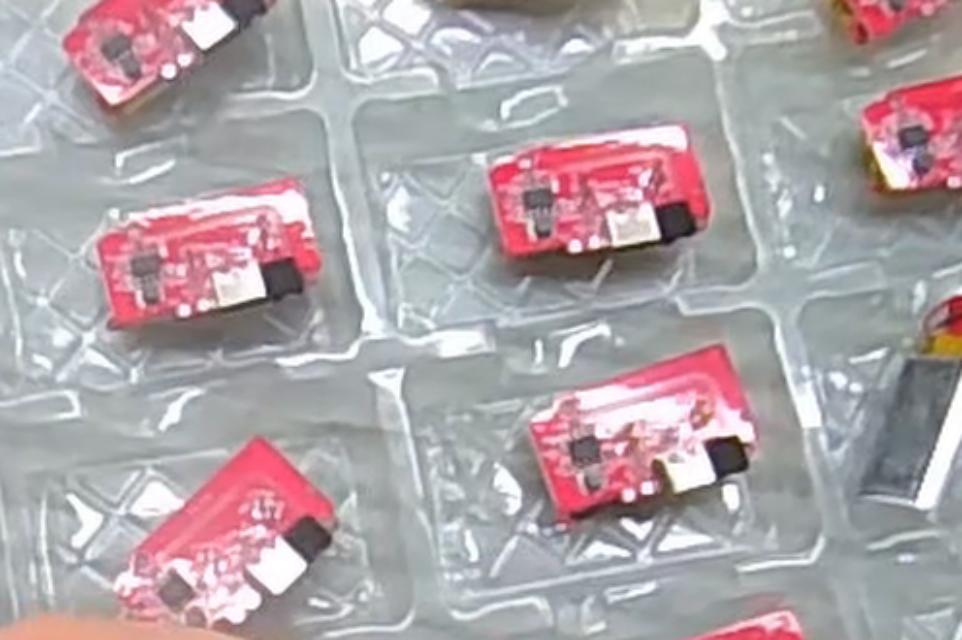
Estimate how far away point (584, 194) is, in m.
0.255
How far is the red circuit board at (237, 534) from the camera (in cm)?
24.5
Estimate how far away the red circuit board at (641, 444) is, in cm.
25.1
